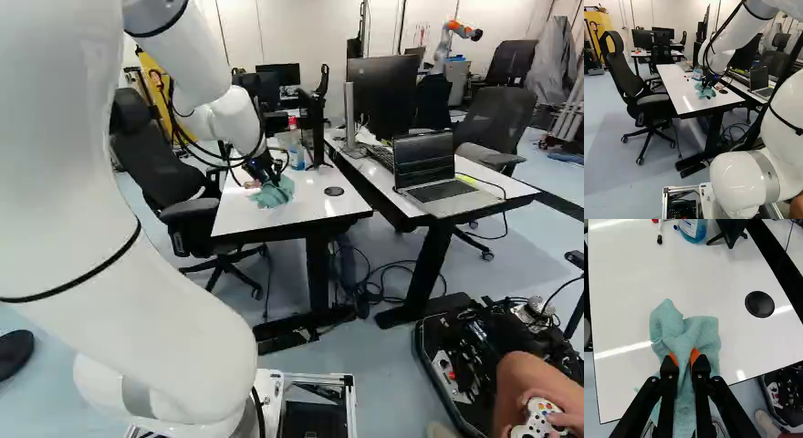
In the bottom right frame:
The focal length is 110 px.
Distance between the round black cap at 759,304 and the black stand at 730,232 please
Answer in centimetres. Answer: Just about 22.4 centimetres.
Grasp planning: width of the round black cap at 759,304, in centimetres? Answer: Probably around 9.0 centimetres.
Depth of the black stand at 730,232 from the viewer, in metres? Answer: Roughly 0.308 metres from the viewpoint.
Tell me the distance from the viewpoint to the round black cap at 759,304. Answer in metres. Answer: Close to 0.327 metres.
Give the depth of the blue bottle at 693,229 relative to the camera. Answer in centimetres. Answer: Somewhere near 34.3 centimetres.
